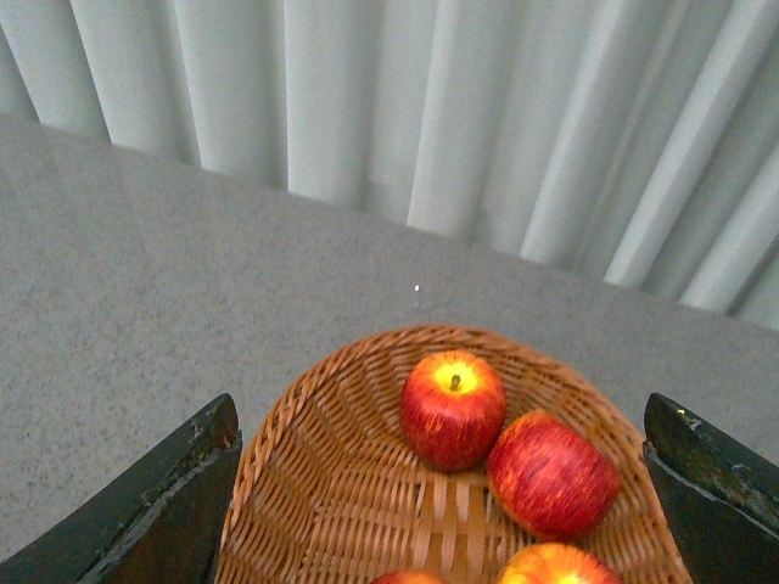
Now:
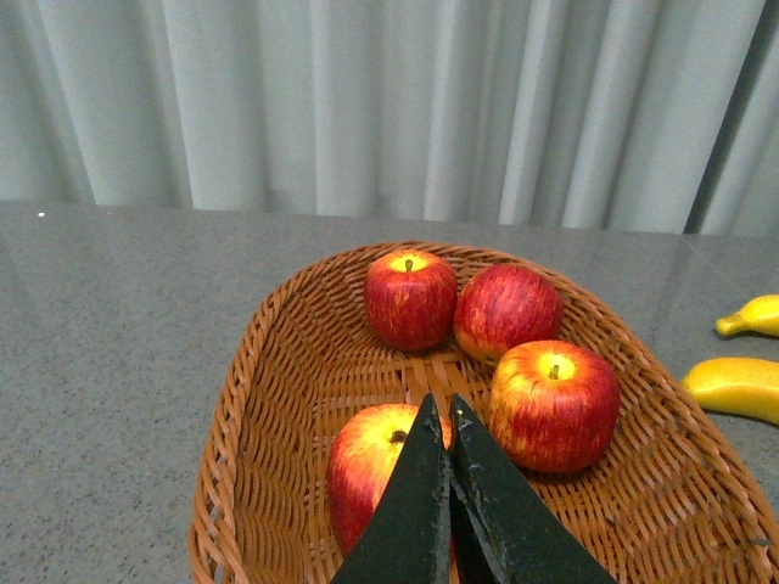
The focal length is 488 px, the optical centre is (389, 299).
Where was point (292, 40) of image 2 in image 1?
[417, 36]
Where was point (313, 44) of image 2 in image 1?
[435, 50]
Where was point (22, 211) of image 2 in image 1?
[139, 162]
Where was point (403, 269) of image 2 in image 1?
[447, 386]
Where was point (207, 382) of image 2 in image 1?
hidden
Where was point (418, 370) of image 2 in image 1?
[438, 490]
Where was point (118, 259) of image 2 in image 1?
[200, 246]
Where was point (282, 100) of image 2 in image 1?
[396, 97]
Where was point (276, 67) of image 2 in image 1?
[395, 61]
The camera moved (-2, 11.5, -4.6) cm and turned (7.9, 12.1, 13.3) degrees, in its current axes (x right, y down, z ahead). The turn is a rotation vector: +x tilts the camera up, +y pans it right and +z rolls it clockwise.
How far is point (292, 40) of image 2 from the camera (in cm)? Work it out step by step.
Match in image 1: (417, 36)
Lens distortion: small
Corrected for the turn = (417, 36) rotated by (-7.9, -12.1, -13.3) degrees = (264, 125)
Parallax in y = 125 - 40 = 85 px
Pixels from centre = 125 - 299 = -174 px
Depth = (focal length * move down - pixels from centre * move ahead) / parallax = (488 * 11.5 - (-174) * (-4.6)) / 85 = (5612 - 800.4) / 85 = 4811.6 / 85 = 56.6 cm
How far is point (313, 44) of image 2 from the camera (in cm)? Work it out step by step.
Match in image 1: (435, 50)
Lens distortion: small
Corrected for the turn = (435, 50) rotated by (-7.9, -12.1, -13.3) degrees = (284, 135)
Parallax in y = 135 - 44 = 91 px
Pixels from centre = 135 - 299 = -164 px
Depth = (focal length * move down - pixels from centre * move ahead) / parallax = (488 * 11.5 - (-164) * (-4.6)) / 91 = (5612 - 754.4) / 91 = 4857.6 / 91 = 53.4 cm
